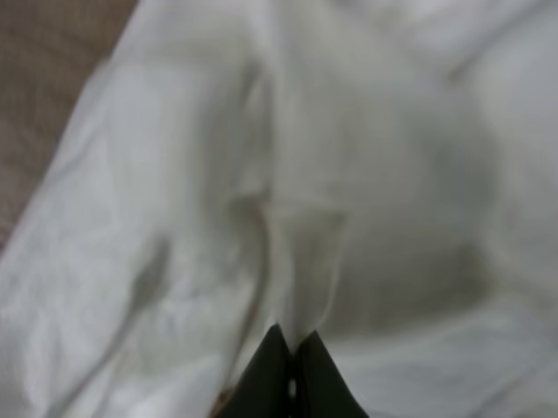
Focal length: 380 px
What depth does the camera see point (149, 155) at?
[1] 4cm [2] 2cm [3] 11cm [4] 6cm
3
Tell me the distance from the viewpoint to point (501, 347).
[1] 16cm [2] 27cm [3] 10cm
1
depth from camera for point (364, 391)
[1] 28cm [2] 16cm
2
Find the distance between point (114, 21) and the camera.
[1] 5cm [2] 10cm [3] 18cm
2
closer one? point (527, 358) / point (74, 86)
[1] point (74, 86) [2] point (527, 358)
1
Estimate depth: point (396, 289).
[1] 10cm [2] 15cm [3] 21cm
2
